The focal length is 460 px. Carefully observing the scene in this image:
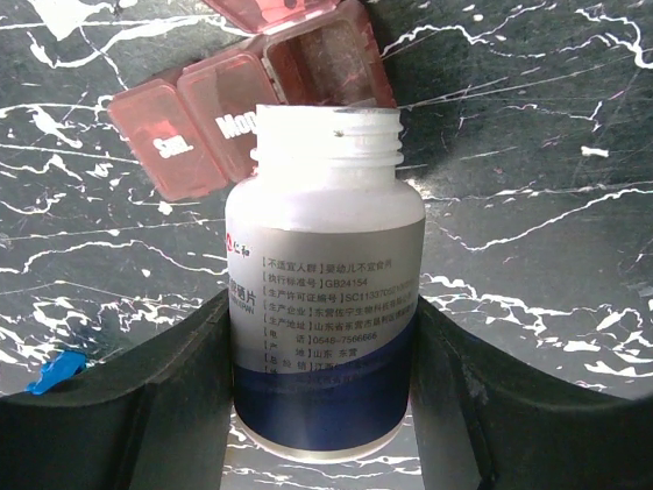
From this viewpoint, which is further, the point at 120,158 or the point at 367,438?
the point at 120,158

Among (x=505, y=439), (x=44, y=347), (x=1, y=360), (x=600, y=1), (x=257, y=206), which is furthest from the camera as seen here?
(x=1, y=360)

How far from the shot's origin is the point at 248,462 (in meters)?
0.364

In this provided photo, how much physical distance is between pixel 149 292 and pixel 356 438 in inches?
6.55

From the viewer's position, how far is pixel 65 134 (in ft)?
0.604

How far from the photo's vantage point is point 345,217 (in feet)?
0.310

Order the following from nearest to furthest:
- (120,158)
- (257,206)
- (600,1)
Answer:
(257,206)
(600,1)
(120,158)

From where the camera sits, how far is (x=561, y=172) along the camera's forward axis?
0.498 ft

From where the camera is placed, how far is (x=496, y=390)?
69 mm

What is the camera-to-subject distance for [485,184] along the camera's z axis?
16.1 cm

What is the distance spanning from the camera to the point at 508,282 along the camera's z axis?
0.616 ft

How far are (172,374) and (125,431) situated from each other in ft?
0.063

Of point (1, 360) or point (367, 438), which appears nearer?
point (367, 438)

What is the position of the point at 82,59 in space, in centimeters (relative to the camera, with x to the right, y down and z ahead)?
(-8.7, -6.6, 16.0)

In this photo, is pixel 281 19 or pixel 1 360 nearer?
pixel 281 19

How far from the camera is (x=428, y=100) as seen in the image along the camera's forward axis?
145 millimetres

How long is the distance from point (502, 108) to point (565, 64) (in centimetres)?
2.1

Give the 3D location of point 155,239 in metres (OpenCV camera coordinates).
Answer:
(-0.080, -0.003, 0.214)

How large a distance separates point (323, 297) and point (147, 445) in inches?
1.73

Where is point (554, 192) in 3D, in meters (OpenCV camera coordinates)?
(0.079, -0.018, 0.157)

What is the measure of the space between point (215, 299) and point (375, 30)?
0.092 metres

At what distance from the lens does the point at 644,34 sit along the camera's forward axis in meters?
0.121

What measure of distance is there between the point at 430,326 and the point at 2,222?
0.226 meters
